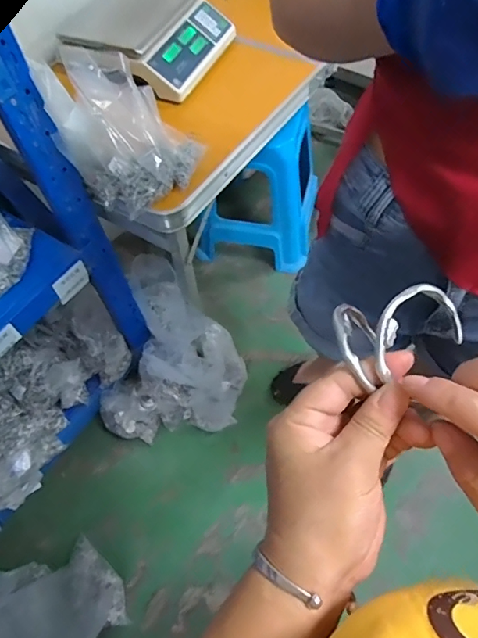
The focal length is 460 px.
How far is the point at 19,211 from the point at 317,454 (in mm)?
1040

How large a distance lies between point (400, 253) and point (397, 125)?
0.422 ft

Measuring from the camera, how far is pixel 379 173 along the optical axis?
1.570 feet

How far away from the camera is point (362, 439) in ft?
0.749

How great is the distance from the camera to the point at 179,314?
50.27 inches

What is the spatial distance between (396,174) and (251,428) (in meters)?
0.986

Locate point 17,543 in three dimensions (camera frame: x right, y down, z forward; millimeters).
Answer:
(-564, 570, 1179)

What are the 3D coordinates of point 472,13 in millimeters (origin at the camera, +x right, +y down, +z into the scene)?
(113, -147, 223)

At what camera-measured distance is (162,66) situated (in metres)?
1.015

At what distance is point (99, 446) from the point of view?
4.307 ft

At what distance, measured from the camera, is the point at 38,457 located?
3.814ft

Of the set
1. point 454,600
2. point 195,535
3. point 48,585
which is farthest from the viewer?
point 195,535

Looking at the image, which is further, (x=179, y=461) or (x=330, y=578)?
(x=179, y=461)

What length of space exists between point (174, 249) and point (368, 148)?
1.789 ft

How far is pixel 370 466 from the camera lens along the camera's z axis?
0.736 ft

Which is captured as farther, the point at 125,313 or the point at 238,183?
the point at 238,183

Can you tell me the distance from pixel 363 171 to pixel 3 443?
1.060 metres

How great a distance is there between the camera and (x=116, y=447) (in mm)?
1320

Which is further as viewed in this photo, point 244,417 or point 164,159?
point 244,417

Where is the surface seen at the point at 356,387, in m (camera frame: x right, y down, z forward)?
(0.062, 0.036, 0.244)

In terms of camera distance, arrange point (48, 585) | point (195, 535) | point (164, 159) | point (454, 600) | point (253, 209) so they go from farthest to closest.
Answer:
1. point (253, 209)
2. point (195, 535)
3. point (48, 585)
4. point (164, 159)
5. point (454, 600)

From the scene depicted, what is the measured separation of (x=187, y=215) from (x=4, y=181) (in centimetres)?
45.8

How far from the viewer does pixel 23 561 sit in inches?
45.76
